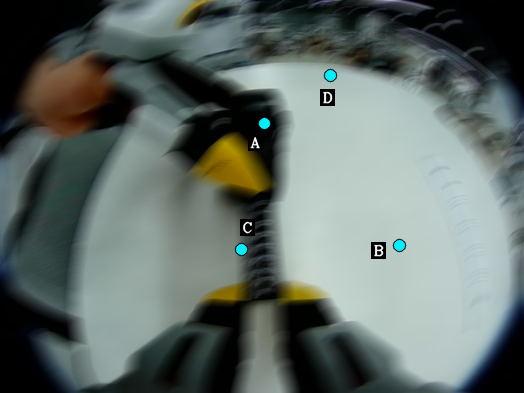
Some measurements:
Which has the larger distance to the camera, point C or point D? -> point D
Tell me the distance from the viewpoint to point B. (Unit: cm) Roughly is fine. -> 13 cm
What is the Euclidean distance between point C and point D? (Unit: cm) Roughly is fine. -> 49 cm
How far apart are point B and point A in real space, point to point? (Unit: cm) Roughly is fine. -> 16 cm
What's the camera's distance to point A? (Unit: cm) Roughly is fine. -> 11 cm
